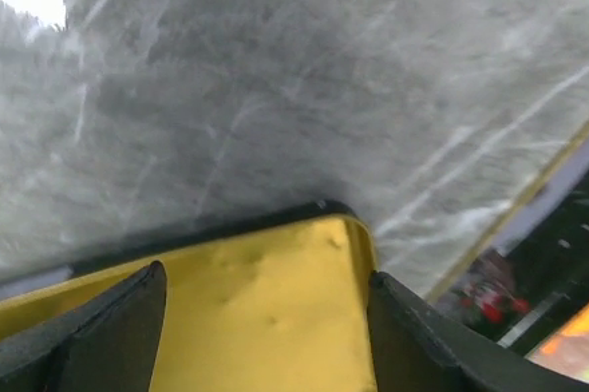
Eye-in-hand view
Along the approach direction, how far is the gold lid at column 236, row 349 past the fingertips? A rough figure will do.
Still 0.03 m.

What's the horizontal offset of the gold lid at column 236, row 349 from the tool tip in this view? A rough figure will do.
Something like 0.02 m left.

